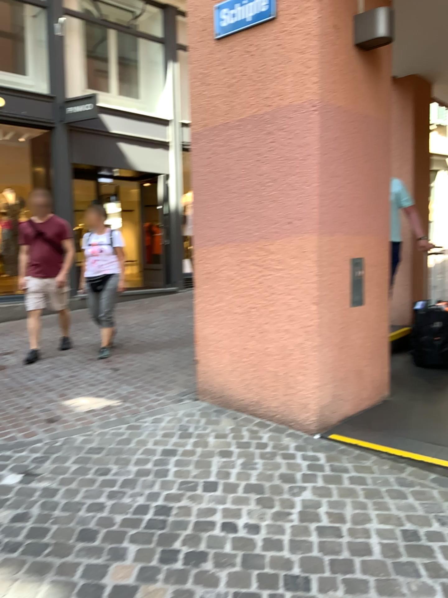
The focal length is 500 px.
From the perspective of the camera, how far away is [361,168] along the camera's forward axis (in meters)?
3.19

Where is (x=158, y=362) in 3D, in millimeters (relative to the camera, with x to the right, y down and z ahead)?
(-604, 591, 4570)

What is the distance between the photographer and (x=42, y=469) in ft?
8.50

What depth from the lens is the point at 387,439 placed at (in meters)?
2.81

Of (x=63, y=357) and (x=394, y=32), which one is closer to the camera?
(x=394, y=32)

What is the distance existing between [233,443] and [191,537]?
0.82 metres

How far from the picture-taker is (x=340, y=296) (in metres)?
3.08

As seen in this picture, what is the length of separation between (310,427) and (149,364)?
6.36 ft

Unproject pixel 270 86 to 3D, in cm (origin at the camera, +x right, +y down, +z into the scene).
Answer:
(27, -123, 292)

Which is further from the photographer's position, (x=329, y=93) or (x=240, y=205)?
(x=240, y=205)

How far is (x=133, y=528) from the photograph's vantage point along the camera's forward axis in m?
2.10

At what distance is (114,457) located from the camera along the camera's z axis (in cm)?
269

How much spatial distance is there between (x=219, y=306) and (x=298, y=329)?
0.61 metres

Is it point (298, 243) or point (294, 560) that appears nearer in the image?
point (294, 560)

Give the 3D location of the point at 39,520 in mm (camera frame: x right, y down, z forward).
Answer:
(-798, 962, 2158)

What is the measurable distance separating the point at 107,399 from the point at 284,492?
1.73 metres

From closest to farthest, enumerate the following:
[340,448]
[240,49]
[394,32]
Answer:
[340,448] → [240,49] → [394,32]

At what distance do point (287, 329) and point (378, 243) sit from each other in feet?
3.03

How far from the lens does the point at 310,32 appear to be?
2771 millimetres

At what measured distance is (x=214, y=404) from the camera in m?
3.41

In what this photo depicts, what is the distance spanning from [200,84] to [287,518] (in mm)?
2584

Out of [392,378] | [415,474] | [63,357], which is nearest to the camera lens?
[415,474]

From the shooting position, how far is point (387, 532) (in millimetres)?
2033
